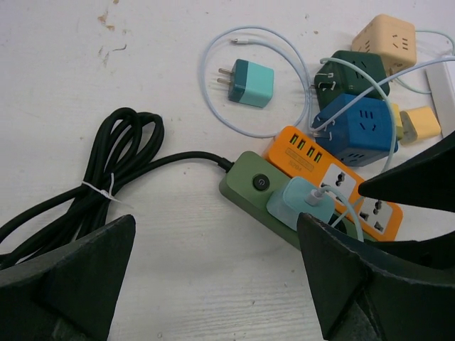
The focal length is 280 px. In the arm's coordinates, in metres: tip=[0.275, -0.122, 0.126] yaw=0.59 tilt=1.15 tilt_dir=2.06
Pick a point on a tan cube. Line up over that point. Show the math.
Tan cube: pixel (387, 37)
Going straight down, the gripper lands at: (193, 235)
Error right in the picture: about 0.212 m
Error up in the picture: about 0.229 m
Picture right, in the arm's axes = (cos(yaw), sin(yaw)) = (cos(0.59), sin(0.59)) = (0.831, 0.556)
Picture up, in the arm's axes = (-sin(yaw), cos(yaw)) = (-0.556, 0.831)
Move = error right * picture right + error up * picture up = 0.212 * (0.831, 0.556) + 0.229 * (-0.556, 0.831) = (0.049, 0.308) m
Goal = tip + move = (0.275, -0.122) + (0.049, 0.308) = (0.324, 0.186) m
Length of the move = sqrt(0.049^2 + 0.308^2) = 0.312 m
Lined up before the move (within 0.02 m)? 0.312 >= 0.02, so no
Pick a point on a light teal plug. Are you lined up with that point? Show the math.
Light teal plug: pixel (286, 202)
Going straight down, the gripper lands at: (193, 235)
Error right in the picture: about 0.064 m
Error up in the picture: about 0.021 m
Picture right, in the arm's axes = (cos(yaw), sin(yaw)) = (cos(0.59), sin(0.59)) = (0.831, 0.556)
Picture up, in the arm's axes = (-sin(yaw), cos(yaw)) = (-0.556, 0.831)
Move = error right * picture right + error up * picture up = 0.064 * (0.831, 0.556) + 0.021 * (-0.556, 0.831) = (0.042, 0.053) m
Goal = tip + move = (0.275, -0.122) + (0.042, 0.053) = (0.317, -0.069) m
Length of the move = sqrt(0.042^2 + 0.053^2) = 0.068 m
Lined up (within 0.02 m)? 0.068 >= 0.02, so no
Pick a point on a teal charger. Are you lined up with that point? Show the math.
Teal charger: pixel (250, 83)
Going straight down, the gripper lands at: (193, 235)
Error right in the picture: about 0.051 m
Error up in the picture: about 0.156 m
Picture right, in the arm's axes = (cos(yaw), sin(yaw)) = (cos(0.59), sin(0.59)) = (0.831, 0.556)
Picture up, in the arm's axes = (-sin(yaw), cos(yaw)) = (-0.556, 0.831)
Move = error right * picture right + error up * picture up = 0.051 * (0.831, 0.556) + 0.156 * (-0.556, 0.831) = (-0.044, 0.158) m
Goal = tip + move = (0.275, -0.122) + (-0.044, 0.158) = (0.231, 0.036) m
Length of the move = sqrt((-0.044)^2 + 0.158^2) = 0.164 m
Lined up (within 0.02 m)? 0.164 >= 0.02, so no
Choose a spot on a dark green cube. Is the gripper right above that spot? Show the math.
Dark green cube: pixel (335, 79)
Going straight down, the gripper lands at: (193, 235)
Error right in the picture: about 0.145 m
Error up in the picture: about 0.168 m
Picture right, in the arm's axes = (cos(yaw), sin(yaw)) = (cos(0.59), sin(0.59)) = (0.831, 0.556)
Picture up, in the arm's axes = (-sin(yaw), cos(yaw)) = (-0.556, 0.831)
Move = error right * picture right + error up * picture up = 0.145 * (0.831, 0.556) + 0.168 * (-0.556, 0.831) = (0.027, 0.220) m
Goal = tip + move = (0.275, -0.122) + (0.027, 0.220) = (0.302, 0.098) m
Length of the move = sqrt(0.027^2 + 0.220^2) = 0.222 m
Lined up (within 0.02 m)? 0.222 >= 0.02, so no
